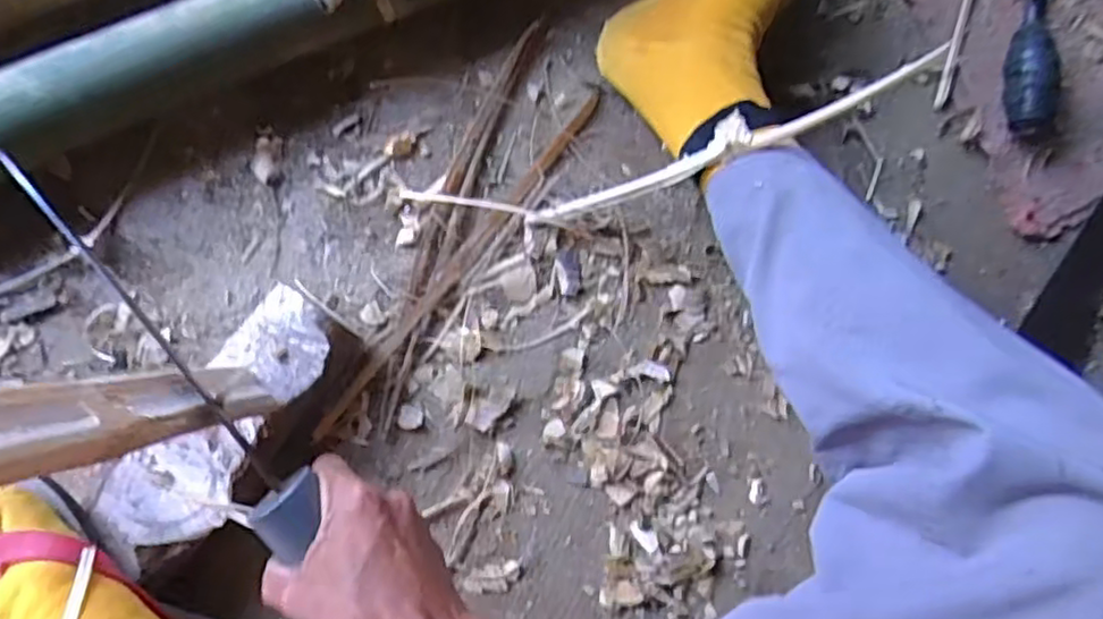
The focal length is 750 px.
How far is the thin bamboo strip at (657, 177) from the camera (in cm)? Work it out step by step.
Endpoints: (400, 198), (952, 49)
Physical size ~ 37.9 cm
Apparent size = sqrt((952 - 400)**2 + (198 - 49)**2) = 572 px
Depth = focal length * physical size / apparent size = 750 * 37.9 / 572 = 49.7 cm
